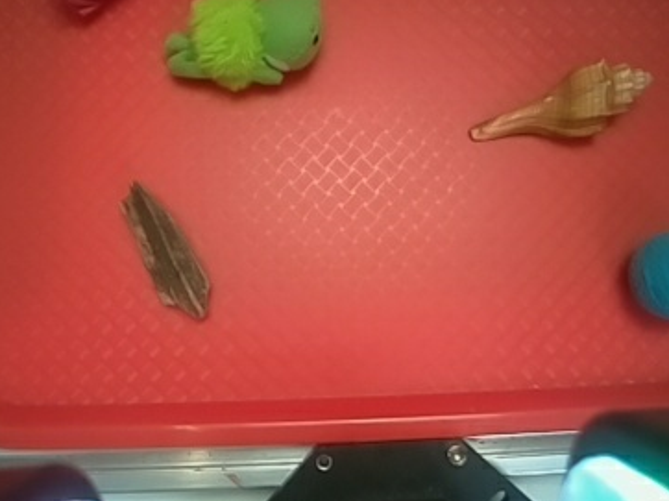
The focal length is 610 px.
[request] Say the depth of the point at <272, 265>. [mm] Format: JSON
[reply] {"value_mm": 285}
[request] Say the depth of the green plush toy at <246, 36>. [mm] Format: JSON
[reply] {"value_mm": 265}
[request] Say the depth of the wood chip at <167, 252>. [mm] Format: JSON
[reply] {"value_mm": 280}
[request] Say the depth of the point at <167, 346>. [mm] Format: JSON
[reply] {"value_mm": 281}
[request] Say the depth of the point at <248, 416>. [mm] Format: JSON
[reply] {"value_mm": 269}
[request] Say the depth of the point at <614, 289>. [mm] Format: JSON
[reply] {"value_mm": 282}
